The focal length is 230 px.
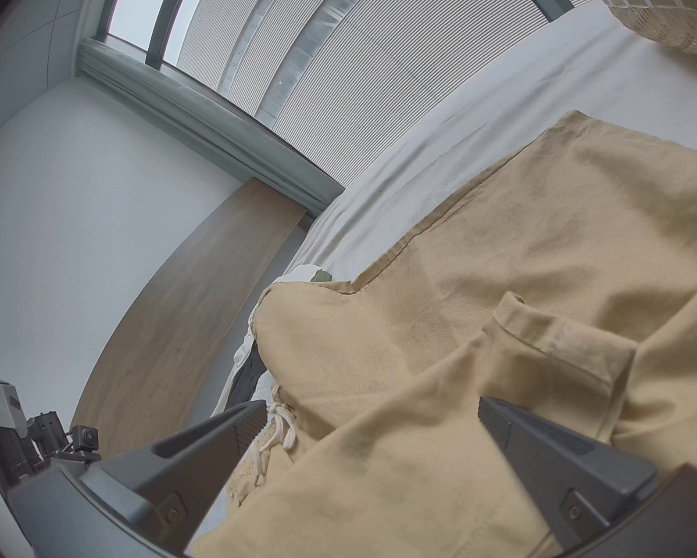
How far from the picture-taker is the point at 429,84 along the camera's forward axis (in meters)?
0.759

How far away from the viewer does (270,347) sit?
206 mm

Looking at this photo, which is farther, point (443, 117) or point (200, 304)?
point (200, 304)

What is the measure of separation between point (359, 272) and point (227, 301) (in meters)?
0.786

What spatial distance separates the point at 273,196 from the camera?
4.147ft

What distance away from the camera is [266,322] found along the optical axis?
23.4 cm

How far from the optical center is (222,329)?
84.4 centimetres

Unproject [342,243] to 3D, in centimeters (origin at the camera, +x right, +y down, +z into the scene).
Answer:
(-1.3, -7.6, 48.0)

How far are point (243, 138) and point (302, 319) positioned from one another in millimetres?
1238

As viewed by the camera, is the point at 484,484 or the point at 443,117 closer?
the point at 484,484

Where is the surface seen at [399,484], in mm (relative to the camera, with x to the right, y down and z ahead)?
(20, 89, 75)

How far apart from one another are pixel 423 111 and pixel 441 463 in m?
1.168

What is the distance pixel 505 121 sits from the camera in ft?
0.679

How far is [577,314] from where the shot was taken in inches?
2.54

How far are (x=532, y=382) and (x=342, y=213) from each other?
70.9cm

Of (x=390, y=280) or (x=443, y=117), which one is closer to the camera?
(x=390, y=280)

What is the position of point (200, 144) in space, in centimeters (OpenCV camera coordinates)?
(-89.1, -79.4, 111.8)

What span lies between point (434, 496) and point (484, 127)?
376 millimetres

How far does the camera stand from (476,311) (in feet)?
0.387

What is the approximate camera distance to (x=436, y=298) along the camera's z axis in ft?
0.507

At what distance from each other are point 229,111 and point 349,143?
67.8cm

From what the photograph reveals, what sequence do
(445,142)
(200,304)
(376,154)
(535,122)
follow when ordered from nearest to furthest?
(535,122)
(445,142)
(200,304)
(376,154)

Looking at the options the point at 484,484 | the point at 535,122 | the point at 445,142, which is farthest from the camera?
the point at 445,142
